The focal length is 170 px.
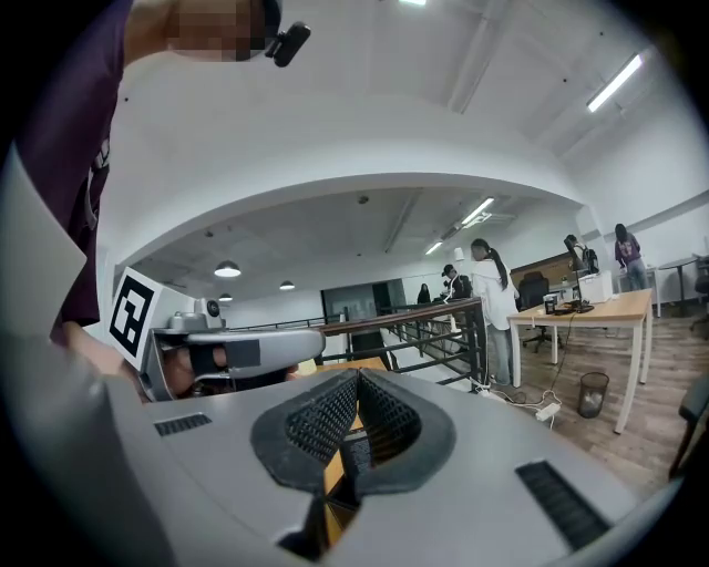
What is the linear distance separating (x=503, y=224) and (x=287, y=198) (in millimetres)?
5481

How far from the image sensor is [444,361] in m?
1.194

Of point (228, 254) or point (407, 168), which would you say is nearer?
point (407, 168)

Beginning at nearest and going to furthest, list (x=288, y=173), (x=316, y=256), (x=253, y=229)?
(x=288, y=173) → (x=253, y=229) → (x=316, y=256)

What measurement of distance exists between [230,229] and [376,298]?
528.3 cm

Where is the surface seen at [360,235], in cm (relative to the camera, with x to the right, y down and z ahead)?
(11.2, -151.4, 511.7)

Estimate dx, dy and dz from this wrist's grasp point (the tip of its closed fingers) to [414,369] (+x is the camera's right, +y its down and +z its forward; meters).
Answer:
(0.471, 0.636, 1.116)

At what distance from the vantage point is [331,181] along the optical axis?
1318mm

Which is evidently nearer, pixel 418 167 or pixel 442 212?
pixel 418 167

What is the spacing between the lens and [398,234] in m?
5.312

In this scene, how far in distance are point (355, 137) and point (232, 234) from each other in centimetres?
400.2

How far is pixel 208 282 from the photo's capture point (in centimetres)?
578.9

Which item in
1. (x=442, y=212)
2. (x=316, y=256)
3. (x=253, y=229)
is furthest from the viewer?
(x=316, y=256)

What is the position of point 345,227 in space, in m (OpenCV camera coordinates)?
(-0.334, -1.575, 4.553)

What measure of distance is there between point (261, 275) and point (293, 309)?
1977 millimetres

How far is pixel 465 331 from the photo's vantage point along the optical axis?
1.217 metres

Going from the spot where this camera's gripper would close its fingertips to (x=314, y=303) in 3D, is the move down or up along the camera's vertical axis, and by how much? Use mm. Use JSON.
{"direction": "down", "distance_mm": 722}

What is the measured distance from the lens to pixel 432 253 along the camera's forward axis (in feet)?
21.307

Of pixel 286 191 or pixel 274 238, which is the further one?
pixel 274 238

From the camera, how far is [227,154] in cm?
136.4

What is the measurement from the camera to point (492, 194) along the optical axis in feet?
10.258

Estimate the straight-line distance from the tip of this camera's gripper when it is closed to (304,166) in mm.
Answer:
1726

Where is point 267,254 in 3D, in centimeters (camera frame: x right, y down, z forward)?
(-301.7, -99.8, 521.8)

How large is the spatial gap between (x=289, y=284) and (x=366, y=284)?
9.674 feet

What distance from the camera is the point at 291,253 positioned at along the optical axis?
214.93 inches

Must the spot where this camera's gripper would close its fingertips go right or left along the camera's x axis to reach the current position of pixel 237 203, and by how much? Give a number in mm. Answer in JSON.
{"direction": "left", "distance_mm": 1117}

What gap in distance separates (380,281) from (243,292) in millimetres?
5721
